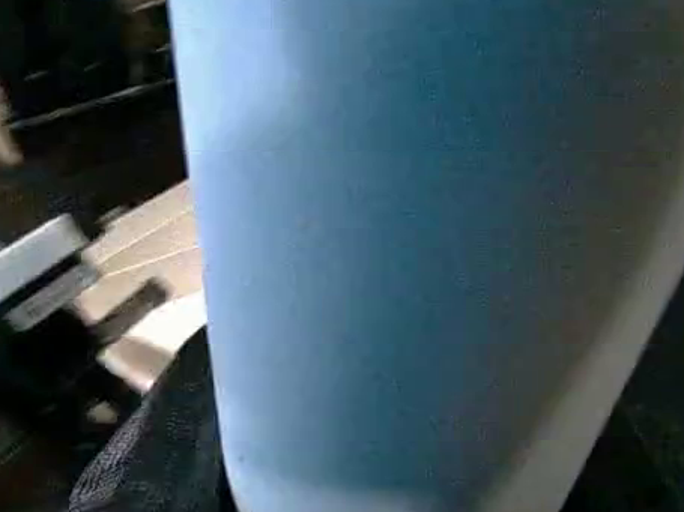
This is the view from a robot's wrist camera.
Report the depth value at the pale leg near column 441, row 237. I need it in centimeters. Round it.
4
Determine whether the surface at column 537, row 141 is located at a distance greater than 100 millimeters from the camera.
No
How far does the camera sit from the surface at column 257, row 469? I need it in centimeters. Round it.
6
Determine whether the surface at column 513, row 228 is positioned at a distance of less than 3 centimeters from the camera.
No
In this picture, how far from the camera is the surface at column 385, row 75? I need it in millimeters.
40
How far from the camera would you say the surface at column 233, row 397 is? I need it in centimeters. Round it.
6
